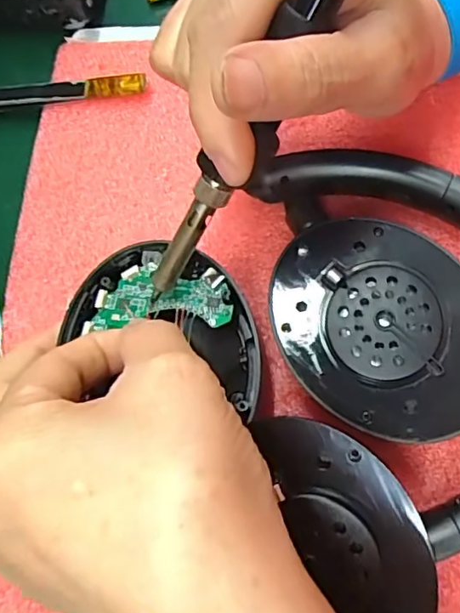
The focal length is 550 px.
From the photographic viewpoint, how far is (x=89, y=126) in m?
0.272

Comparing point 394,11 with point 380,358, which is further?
point 380,358

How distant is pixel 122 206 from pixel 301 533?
0.159 metres

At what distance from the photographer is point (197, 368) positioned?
161 mm

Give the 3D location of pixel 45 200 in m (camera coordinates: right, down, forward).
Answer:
(-0.082, -0.050, 0.265)

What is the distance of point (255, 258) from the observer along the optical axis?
0.241 m

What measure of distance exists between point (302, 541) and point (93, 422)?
0.236 feet

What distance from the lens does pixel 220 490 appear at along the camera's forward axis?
0.454 ft

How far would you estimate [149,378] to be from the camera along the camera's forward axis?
0.157m

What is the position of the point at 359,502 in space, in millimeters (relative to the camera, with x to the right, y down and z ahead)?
(40, 58, 169)

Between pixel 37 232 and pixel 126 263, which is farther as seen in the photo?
pixel 37 232

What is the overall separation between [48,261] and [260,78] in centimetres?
15.4

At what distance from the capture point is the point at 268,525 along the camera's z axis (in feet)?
0.459

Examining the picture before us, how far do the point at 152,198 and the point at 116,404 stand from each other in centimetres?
12.6

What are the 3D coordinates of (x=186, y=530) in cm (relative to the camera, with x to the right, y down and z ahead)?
(-0.8, 4.9, 13.3)

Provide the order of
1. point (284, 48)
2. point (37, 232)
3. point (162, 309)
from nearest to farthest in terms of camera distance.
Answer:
point (284, 48) → point (162, 309) → point (37, 232)

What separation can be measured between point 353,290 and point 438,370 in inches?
1.63

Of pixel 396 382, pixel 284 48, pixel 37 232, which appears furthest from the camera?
pixel 37 232

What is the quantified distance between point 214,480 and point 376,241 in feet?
0.365

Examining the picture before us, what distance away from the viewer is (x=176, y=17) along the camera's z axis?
0.170 m

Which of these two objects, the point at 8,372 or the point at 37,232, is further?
the point at 37,232

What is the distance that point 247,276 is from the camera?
0.240m

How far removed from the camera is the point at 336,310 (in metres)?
0.200
